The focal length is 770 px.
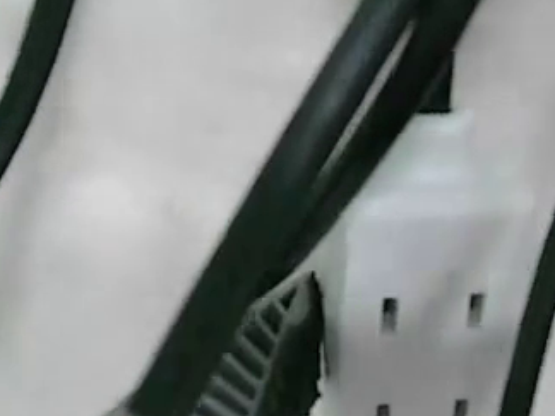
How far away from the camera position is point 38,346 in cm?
14.6

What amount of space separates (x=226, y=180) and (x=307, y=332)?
0.028m

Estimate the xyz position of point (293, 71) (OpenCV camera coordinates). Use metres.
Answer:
(0.002, -0.021, 0.117)

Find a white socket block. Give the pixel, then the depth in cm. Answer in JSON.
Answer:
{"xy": [418, 297], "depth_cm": 10.5}

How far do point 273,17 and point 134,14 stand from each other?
0.80 inches

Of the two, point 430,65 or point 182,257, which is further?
point 182,257

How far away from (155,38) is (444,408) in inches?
2.74

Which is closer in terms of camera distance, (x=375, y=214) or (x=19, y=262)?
(x=375, y=214)

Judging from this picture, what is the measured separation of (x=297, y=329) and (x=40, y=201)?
0.049m

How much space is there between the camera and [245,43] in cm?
11.5

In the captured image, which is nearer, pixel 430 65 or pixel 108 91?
pixel 430 65

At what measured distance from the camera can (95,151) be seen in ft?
0.414

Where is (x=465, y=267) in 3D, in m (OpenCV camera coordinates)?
(0.025, 0.008, 0.103)

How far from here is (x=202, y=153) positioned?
0.409 feet

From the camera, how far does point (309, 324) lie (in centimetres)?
11.5

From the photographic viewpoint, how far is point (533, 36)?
110 mm

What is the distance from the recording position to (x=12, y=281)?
14.0 centimetres

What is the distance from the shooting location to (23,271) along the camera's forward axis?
138 millimetres
